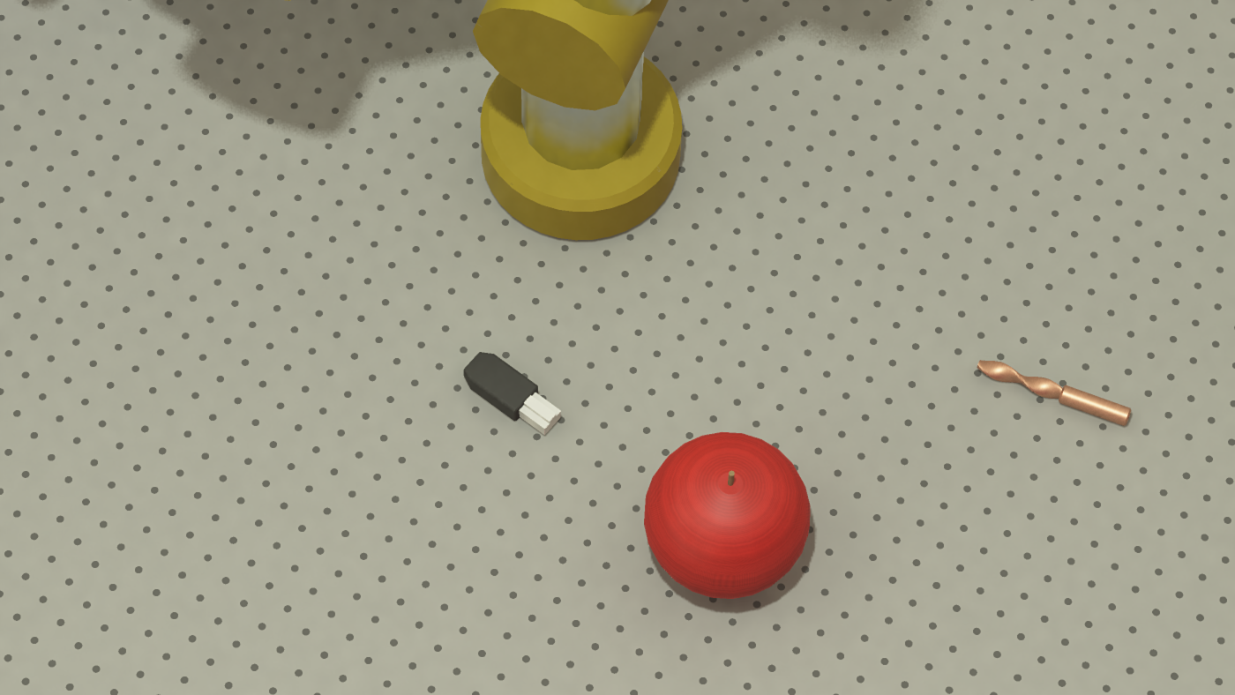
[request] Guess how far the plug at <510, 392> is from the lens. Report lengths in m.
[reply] 1.64 m
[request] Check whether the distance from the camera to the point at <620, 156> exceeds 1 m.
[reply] yes
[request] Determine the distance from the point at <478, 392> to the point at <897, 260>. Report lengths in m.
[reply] 0.20 m
